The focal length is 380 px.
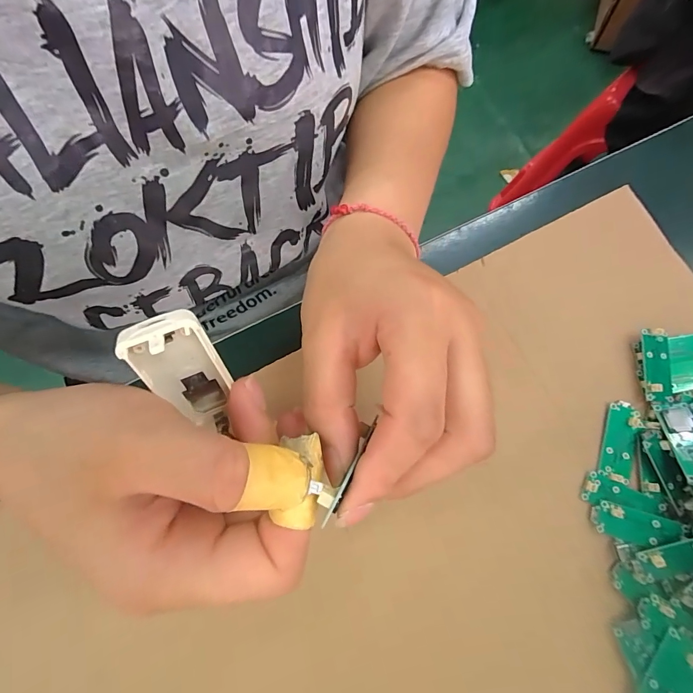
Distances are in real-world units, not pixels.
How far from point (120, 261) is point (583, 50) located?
5.439ft

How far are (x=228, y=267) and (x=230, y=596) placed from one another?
0.581 ft

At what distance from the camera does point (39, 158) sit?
0.481 feet

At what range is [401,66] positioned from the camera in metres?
0.242

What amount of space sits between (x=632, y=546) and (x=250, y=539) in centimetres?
23.3

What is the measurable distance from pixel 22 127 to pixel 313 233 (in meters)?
0.162

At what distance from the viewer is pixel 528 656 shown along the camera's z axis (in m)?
0.233

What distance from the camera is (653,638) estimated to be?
0.683 ft

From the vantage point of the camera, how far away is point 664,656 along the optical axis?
0.675ft

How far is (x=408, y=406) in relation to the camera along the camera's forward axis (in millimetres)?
111

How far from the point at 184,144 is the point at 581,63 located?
1607mm

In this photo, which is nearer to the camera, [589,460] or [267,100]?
[267,100]

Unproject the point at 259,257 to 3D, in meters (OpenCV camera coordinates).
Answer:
(-0.056, -0.057, 0.242)

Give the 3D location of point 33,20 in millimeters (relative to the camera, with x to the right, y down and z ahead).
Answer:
(-97, -101, 117)

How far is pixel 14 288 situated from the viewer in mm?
180

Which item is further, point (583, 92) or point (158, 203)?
point (583, 92)

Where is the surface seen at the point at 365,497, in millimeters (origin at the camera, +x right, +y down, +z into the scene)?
(6, 47, 117)

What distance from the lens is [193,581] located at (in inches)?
4.15

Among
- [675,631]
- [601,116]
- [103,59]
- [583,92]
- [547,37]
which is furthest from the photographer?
[547,37]

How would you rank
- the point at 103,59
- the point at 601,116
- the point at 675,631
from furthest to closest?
1. the point at 601,116
2. the point at 675,631
3. the point at 103,59

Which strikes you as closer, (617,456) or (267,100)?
(267,100)

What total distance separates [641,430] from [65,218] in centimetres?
33.3

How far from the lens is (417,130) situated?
24.8 centimetres
